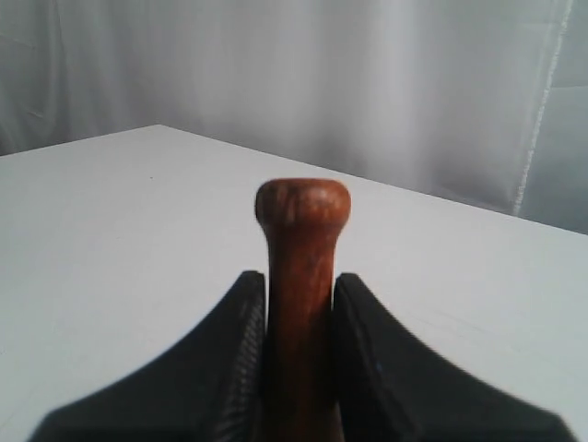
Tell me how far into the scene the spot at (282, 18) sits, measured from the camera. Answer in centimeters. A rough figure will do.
77 centimeters
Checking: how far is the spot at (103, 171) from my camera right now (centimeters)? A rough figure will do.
76 centimeters
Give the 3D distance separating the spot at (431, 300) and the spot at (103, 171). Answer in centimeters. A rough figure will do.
59 centimeters
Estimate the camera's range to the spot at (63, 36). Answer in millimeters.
1362 millimeters
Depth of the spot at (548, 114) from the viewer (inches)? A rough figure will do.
22 inches
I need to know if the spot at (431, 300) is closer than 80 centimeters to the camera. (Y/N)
Y
